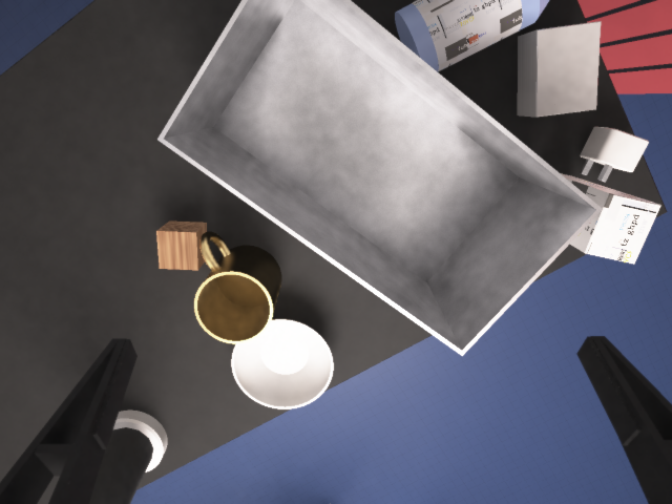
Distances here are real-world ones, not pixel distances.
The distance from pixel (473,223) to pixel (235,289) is 287 millimeters.
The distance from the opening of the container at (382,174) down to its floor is 159 millimeters.
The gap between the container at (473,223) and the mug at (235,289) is 80 millimeters.
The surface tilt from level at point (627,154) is 0 degrees.
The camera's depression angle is 72 degrees.
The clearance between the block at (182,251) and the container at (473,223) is 93 millimeters.
